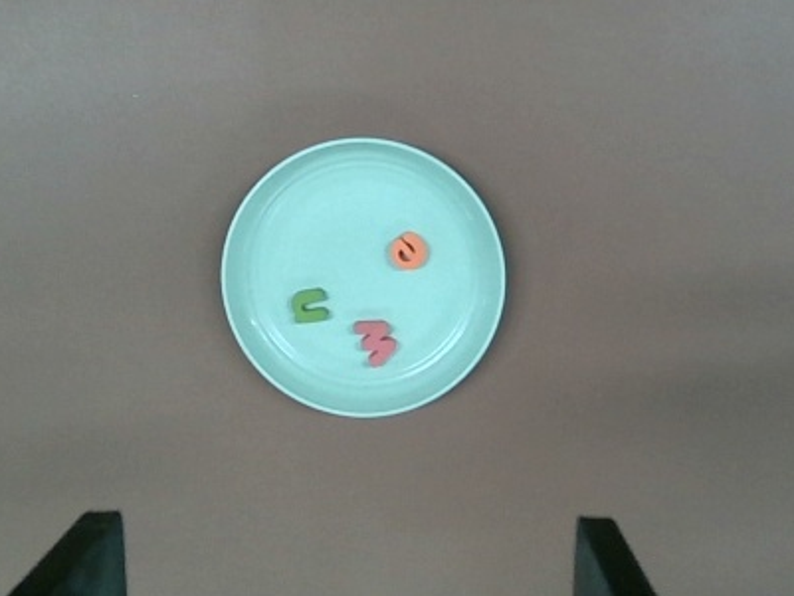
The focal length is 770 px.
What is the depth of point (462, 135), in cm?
54.4
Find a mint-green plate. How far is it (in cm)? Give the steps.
Position in the image: (319, 220)
Opposite edges: (222, 278), (503, 278)
Size in pixels = 503 − 222 = 281 px
True size ≈ 19.8 cm
Depth = focal length × true size / size in pixels = 770 × 19.8 / 281 = 54.3 cm
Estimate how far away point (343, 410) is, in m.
0.56
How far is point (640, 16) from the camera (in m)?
0.53
